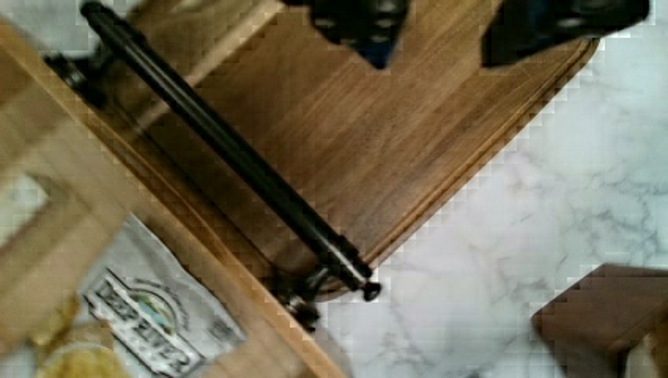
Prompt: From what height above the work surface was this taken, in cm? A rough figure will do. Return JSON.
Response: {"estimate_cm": 43}

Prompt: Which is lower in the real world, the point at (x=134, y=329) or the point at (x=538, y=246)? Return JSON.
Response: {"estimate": "point at (x=538, y=246)"}

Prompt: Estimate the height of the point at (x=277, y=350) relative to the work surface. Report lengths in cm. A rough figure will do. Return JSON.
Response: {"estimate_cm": 2}

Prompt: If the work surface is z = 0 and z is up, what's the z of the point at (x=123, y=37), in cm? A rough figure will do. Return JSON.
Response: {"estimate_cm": 8}

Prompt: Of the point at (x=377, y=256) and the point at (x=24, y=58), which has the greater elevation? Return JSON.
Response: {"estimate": "point at (x=24, y=58)"}

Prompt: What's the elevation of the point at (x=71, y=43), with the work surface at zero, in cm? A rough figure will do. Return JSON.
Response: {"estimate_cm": 0}

